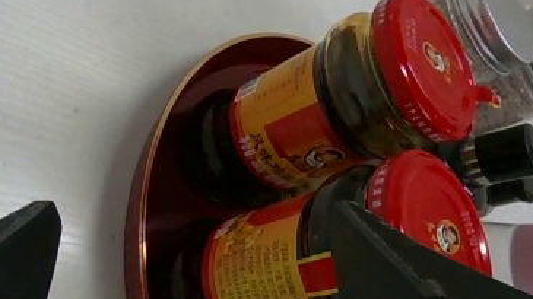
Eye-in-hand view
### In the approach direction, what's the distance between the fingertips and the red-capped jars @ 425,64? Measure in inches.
3.3 inches

